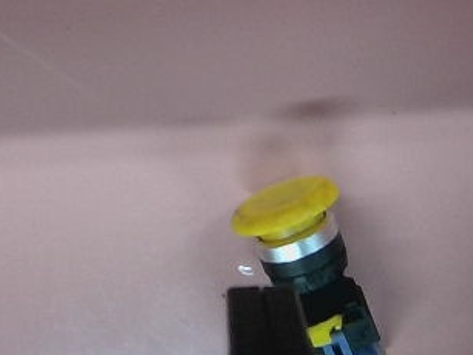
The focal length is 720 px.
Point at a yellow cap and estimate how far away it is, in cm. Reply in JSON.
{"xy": [286, 209], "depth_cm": 23.4}
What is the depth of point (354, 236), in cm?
26.8
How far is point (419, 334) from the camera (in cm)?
27.0
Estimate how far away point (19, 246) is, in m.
0.278
